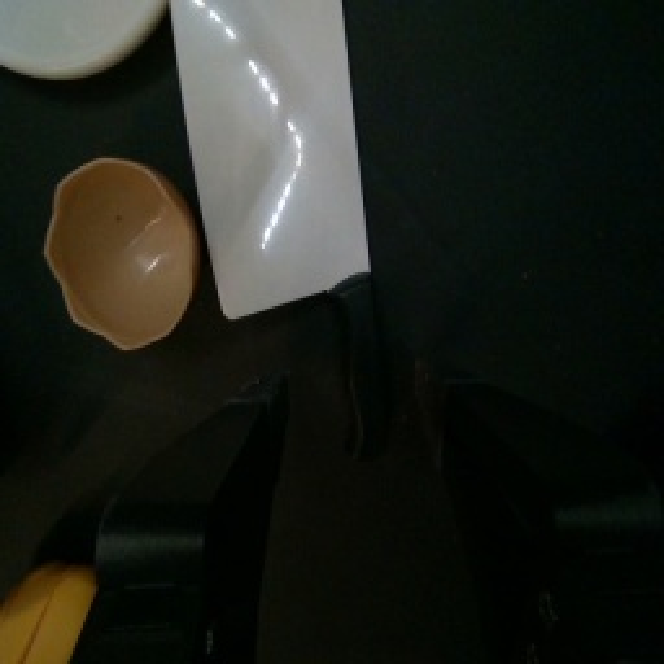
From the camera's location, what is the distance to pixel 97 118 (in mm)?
140

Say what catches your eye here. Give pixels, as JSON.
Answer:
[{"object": "orange cup", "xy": [125, 252]}, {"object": "whitish blade", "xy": [271, 159]}, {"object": "cleaver handle", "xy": [367, 367]}]
